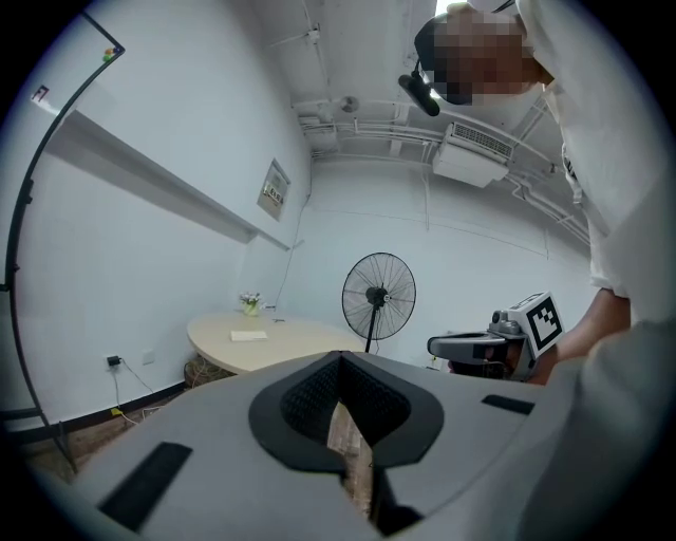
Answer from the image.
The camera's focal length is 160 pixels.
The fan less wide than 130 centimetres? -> Yep.
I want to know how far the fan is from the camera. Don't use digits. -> One hundred forty-two centimetres.
